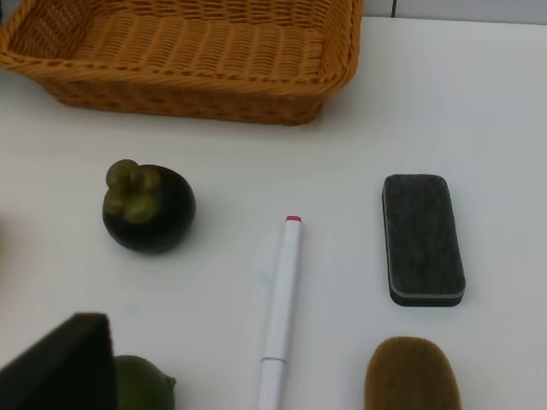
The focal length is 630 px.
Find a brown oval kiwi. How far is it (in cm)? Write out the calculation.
Location: (411, 386)
Endpoints: (365, 382), (455, 382)
Span in pixels = 455 - 365 = 90 px
True span ~ 5.0 cm
Distance from the camera = focal length * true span / span in pixels = 630 * 5.0 / 90 = 35.0 cm
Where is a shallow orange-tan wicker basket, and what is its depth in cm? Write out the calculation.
Location: (178, 101)
Endpoints: (3, 23), (359, 47)
Span in pixels = sqrt((359 - 3)**2 + (47 - 23)**2) = 357 px
True span ~ 29.8 cm
Distance from the camera = focal length * true span / span in pixels = 630 * 29.8 / 357 = 52.6 cm
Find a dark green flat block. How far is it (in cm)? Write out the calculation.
Location: (422, 239)
Endpoints: (386, 243), (456, 237)
Span in pixels = sqrt((456 - 386)**2 + (243 - 237)**2) = 70 px
True span ~ 5.0 cm
Distance from the camera = focal length * true span / span in pixels = 630 * 5.0 / 70 = 45.0 cm
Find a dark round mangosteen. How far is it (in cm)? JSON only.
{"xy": [148, 208], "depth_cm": 41.8}
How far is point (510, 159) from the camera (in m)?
0.525
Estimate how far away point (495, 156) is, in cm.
52.7
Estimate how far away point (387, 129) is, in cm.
54.9
